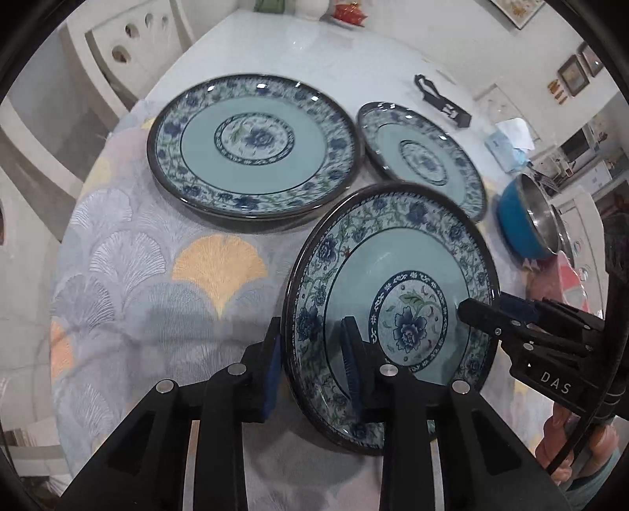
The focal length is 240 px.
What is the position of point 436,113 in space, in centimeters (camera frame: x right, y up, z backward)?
(23.0, 27.5, -34.1)

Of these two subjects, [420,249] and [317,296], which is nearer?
[317,296]

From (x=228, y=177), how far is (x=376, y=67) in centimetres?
42.7

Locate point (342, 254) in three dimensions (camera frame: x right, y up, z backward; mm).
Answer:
(16, 4, -131)

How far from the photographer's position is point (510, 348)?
0.100 m

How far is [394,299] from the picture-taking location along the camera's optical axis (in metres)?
0.141

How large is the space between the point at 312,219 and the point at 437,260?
3.68 inches

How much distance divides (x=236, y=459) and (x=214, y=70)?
36.7 centimetres

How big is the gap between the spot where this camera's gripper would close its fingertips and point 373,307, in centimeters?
3.7

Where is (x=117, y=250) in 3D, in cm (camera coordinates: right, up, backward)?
(-12.4, 0.8, -11.7)

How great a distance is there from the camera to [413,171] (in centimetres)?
21.7

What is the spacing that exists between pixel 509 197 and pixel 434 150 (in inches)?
4.54

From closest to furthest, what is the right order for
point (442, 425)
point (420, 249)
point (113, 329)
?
point (442, 425)
point (113, 329)
point (420, 249)

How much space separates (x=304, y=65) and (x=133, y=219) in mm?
324

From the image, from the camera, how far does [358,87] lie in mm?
285

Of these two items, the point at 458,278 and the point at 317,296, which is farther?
the point at 458,278

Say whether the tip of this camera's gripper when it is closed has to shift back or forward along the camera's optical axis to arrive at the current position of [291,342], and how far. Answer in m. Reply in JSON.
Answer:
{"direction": "back", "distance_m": 0.025}

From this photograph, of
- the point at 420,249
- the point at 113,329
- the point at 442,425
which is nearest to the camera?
the point at 442,425

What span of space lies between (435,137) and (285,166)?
0.717ft

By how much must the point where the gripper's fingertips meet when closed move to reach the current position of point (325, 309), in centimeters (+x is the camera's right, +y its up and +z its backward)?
(0.7, 1.1, 0.7)

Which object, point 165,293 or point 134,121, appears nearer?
point 165,293

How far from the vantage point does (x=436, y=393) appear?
0.217 feet

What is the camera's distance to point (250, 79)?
0.186 metres

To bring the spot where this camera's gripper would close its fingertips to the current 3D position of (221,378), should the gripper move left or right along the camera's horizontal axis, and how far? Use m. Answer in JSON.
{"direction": "left", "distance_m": 0.031}

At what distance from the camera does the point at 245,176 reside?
6.43 inches

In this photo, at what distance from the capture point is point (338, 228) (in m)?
0.127

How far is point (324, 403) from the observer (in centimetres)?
10.9
